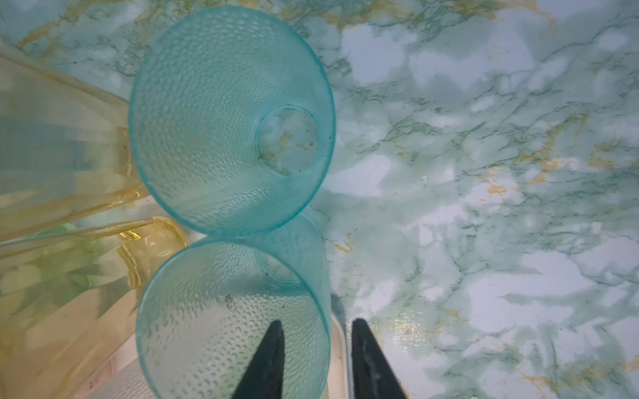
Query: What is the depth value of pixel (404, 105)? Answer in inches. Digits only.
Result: 7.9
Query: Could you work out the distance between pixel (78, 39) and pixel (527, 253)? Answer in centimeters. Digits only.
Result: 38.6
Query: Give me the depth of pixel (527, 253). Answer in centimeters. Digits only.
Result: 20.8
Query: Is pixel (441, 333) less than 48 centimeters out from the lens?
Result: yes
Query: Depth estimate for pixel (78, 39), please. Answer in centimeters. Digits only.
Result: 21.2
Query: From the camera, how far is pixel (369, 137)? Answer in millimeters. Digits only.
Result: 205
